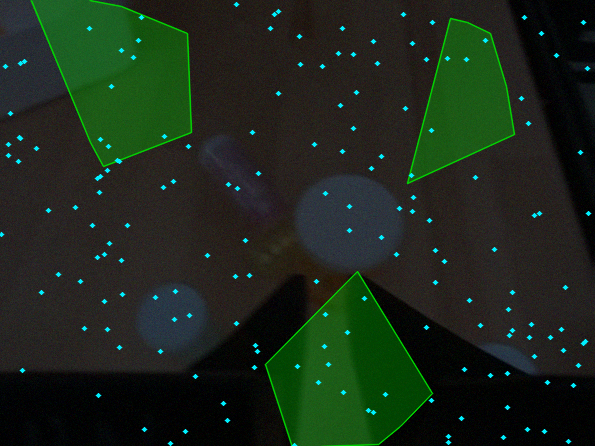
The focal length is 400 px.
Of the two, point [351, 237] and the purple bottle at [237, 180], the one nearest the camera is point [351, 237].
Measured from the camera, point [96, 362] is 202 millimeters away.
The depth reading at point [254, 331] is 72 millimeters.
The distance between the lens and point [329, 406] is 193 millimeters.
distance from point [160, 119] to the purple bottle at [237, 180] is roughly 93 millimeters
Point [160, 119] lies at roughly 285 millimeters from the camera.
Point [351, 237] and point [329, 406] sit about 88 millimeters from each other.
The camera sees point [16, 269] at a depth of 227 millimeters.
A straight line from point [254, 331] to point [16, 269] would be 219 millimeters long.
